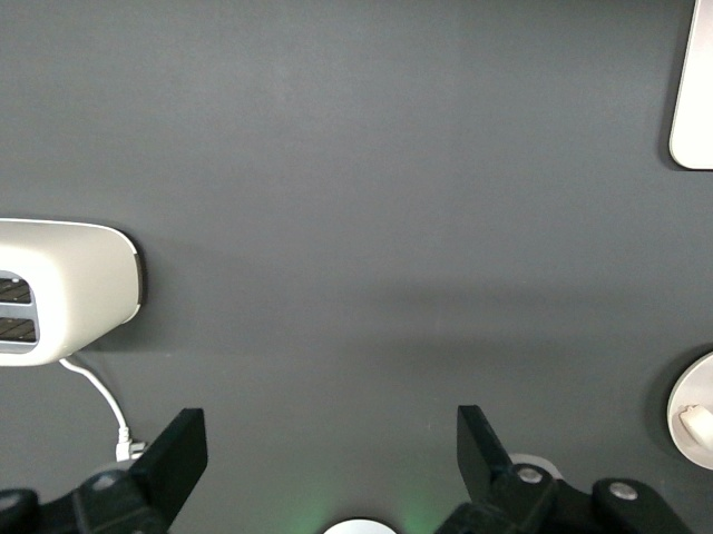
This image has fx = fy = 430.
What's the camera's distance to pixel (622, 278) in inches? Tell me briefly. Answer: The camera is 22.6 inches from pixel (622, 278).
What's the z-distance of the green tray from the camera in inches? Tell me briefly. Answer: I can't find the green tray in this picture.
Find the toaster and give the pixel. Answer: (56, 289)
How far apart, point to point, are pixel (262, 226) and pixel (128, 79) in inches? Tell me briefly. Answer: About 9.4 inches.
